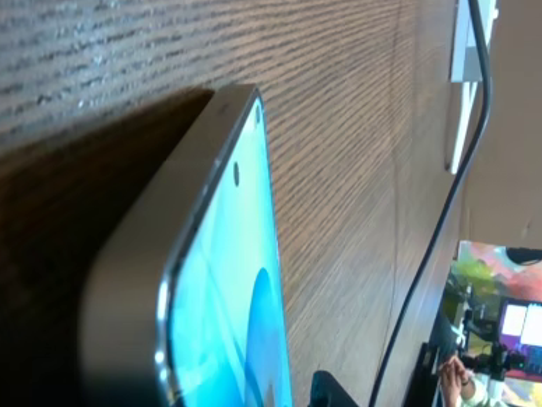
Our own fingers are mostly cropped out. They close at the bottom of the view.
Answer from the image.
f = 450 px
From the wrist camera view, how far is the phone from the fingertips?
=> 55 mm.
